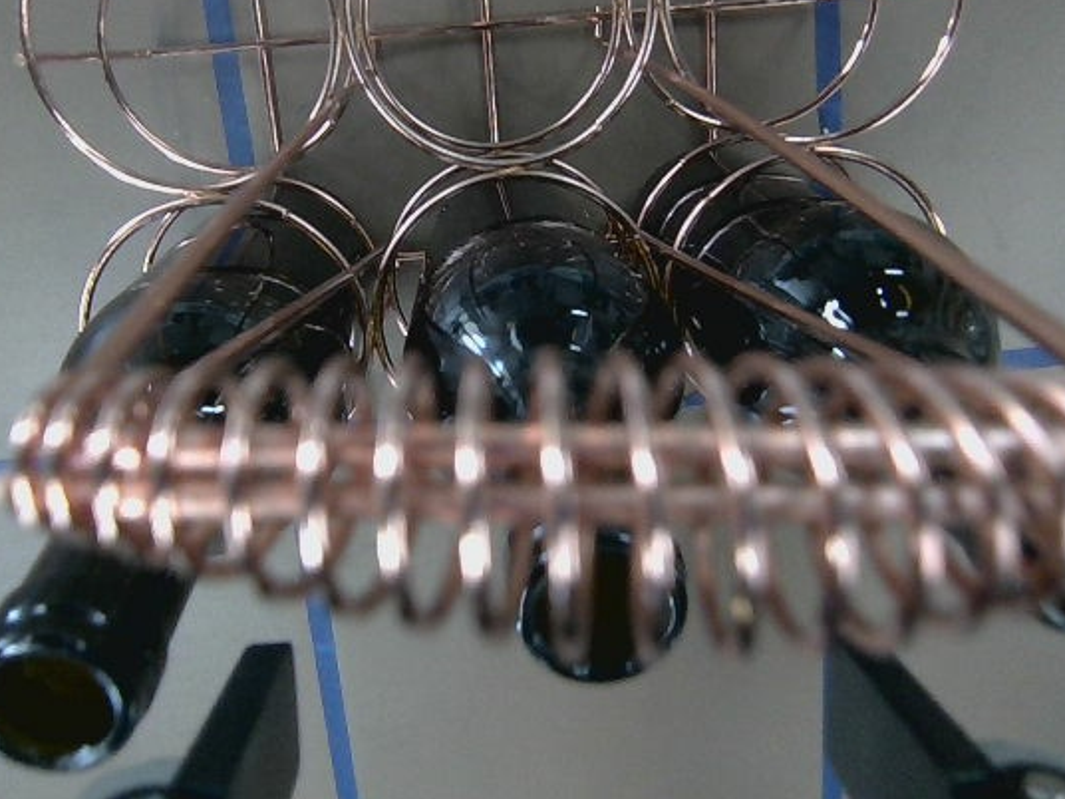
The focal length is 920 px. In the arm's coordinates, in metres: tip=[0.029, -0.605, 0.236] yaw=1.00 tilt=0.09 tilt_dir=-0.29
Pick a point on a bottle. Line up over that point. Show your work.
Bottle: at (66, 670)
Spot straight below the gripper: (501, 349)
Gap right in the picture ~ -0.074 m
Gap up in the picture ~ 0.012 m, after correcting for the viewing angle (in raw pixels, the point is below the landing spot)
Picture right, in the arm's axes = (cos(yaw), sin(yaw)) = (cos(1.00), sin(1.00)) = (0.540, 0.841)
Picture up, in the arm's axes = (-sin(yaw), cos(yaw)) = (-0.841, 0.540)
Move = gap right * picture right + gap up * picture up = -0.074 * (0.540, 0.841) + 0.012 * (-0.841, 0.540) = (-0.050, -0.056) m
Target = tip + move = (0.029, -0.605) + (-0.050, -0.056) = (-0.021, -0.661) m
Length of the move = sqrt((-0.050)**2 + (-0.056)**2) = 0.075 m
Already lined up (within 0.02 m)? 0.075 >= 0.02, so no
